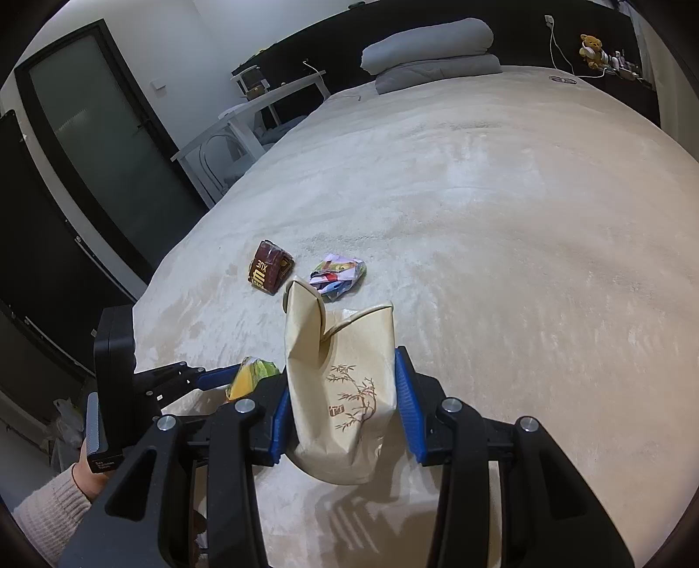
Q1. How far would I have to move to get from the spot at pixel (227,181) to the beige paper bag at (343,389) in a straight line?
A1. Approximately 163.3 centimeters

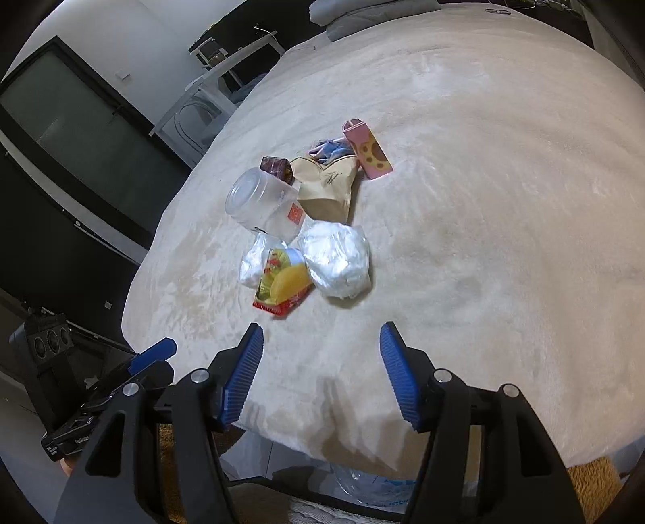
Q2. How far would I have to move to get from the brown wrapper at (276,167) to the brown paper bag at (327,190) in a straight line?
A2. Approximately 13.8 centimeters

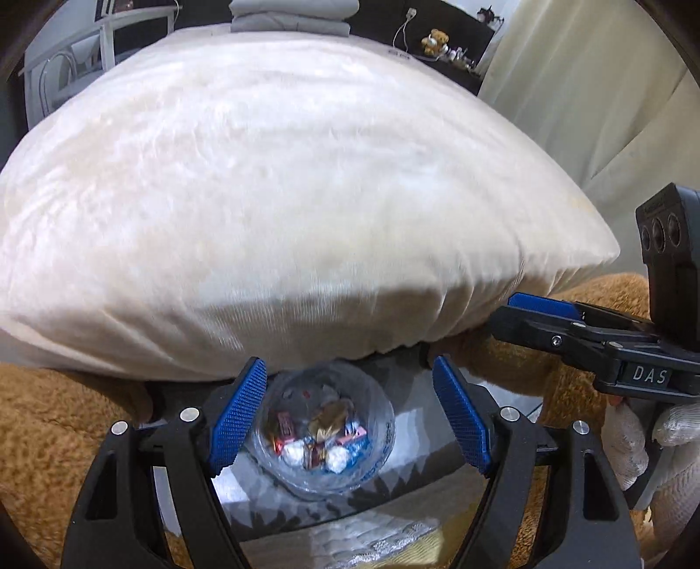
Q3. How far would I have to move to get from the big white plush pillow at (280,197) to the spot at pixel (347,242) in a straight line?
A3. Approximately 6.4 centimeters

